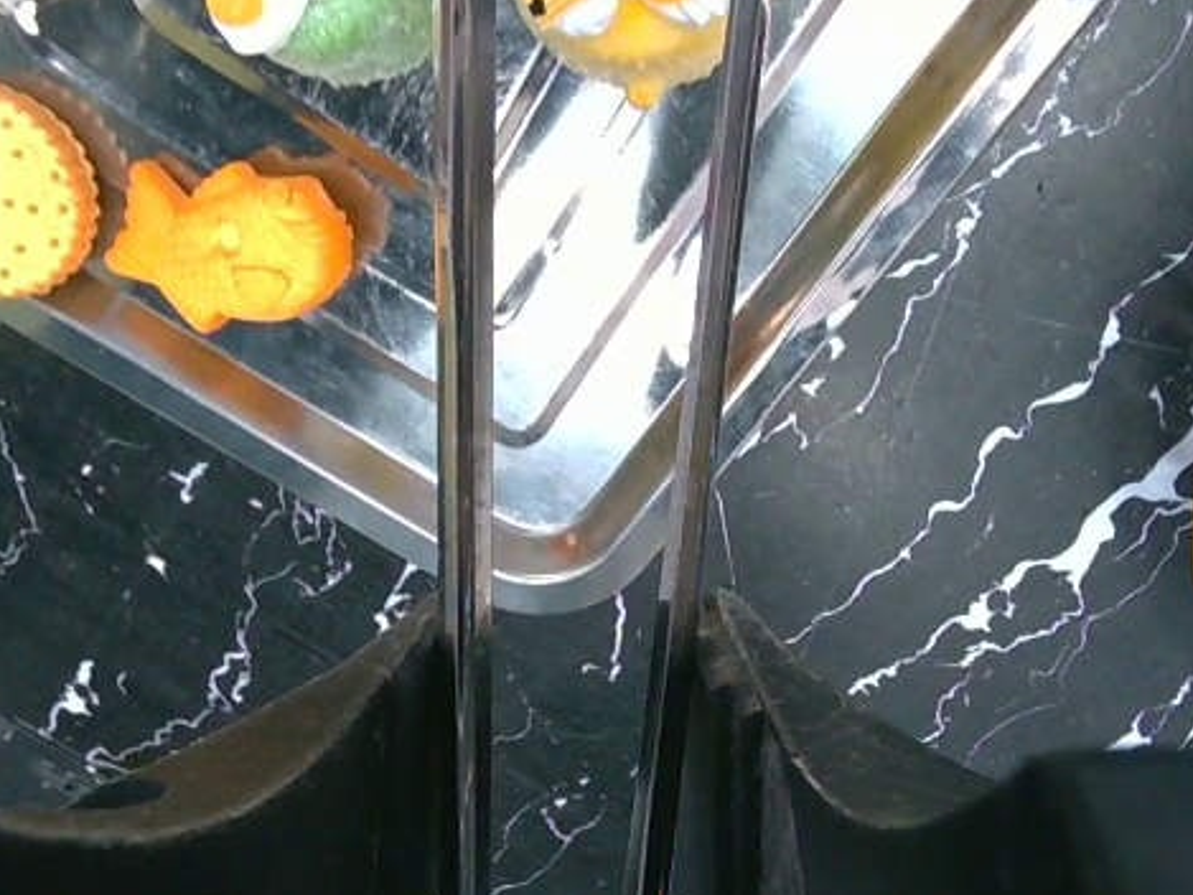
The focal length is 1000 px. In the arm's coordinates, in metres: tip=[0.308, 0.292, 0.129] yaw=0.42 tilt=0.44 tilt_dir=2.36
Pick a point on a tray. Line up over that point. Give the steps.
Tray: at (919, 19)
Where the gripper would land: (660, 358)
Gap right in the image ≈ 0.051 m
Gap up in the image ≈ 0.078 m
Image right, in the arm's axes = (cos(yaw), sin(yaw)) = (cos(0.42), sin(0.42)) = (0.913, 0.408)
Image up, in the arm's axes = (-sin(yaw), cos(yaw)) = (-0.408, 0.913)
Move = gap right × image right + gap up × image up = 0.051 × (0.913, 0.408) + 0.078 × (-0.408, 0.913) = (0.015, 0.092) m
New position = tip + move = (0.308, 0.292) + (0.015, 0.092) = (0.323, 0.384) m
Length of the move = √(0.015² + 0.092²) = 0.093 m
Already lined up (within 0.02 m)? 0.093 ≥ 0.02, so no
